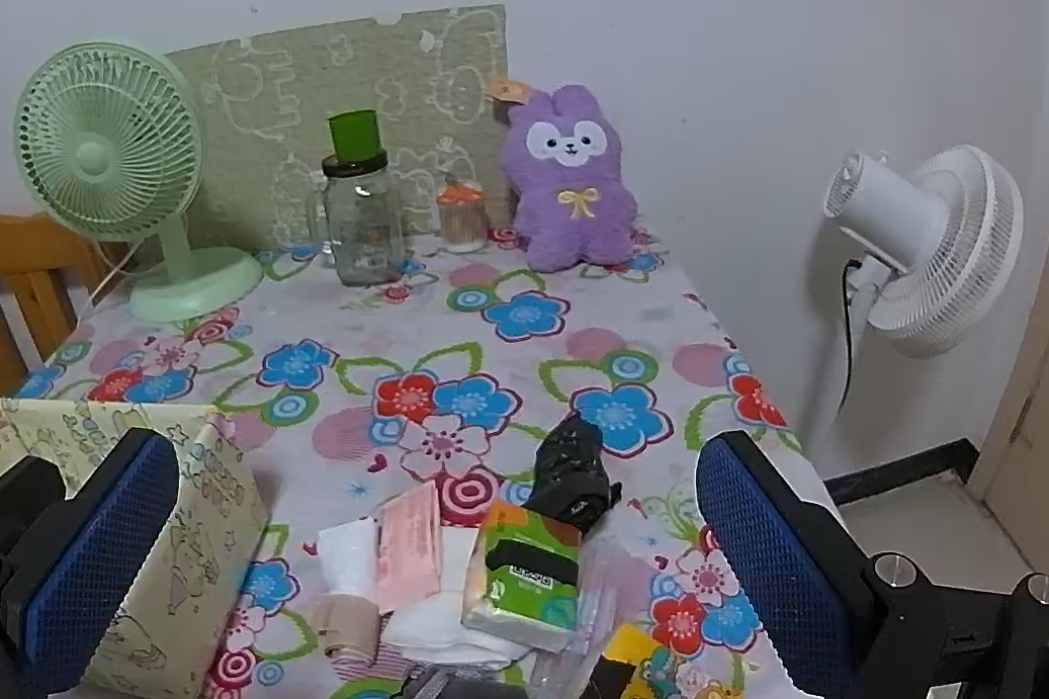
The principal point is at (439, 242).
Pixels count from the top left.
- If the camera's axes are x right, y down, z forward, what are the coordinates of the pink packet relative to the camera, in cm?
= (-1.3, 15.9, 32.5)
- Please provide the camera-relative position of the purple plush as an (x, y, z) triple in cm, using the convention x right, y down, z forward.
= (14.1, -8.1, 64.8)
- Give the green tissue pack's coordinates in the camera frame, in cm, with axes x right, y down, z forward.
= (3.9, 14.5, 26.0)
